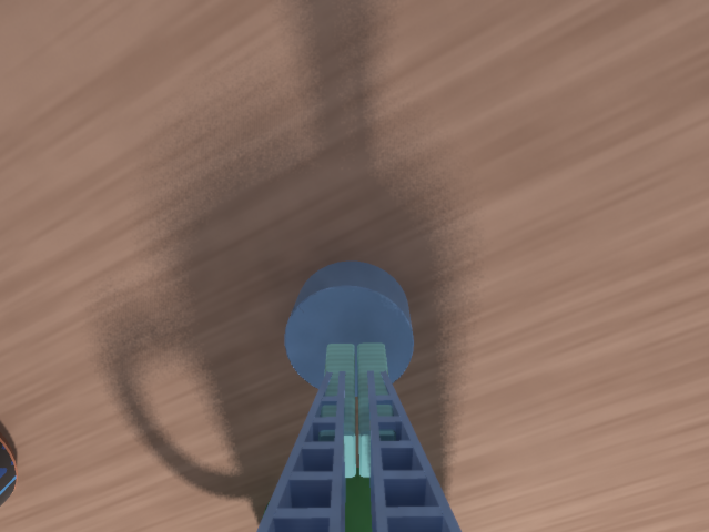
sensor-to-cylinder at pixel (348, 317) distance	4.9 in.
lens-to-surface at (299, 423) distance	6.6 in.
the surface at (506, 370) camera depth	6.1 in.
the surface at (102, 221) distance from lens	5.5 in.
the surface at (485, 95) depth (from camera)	4.7 in.
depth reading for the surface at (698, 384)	6.0 in.
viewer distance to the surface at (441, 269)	5.5 in.
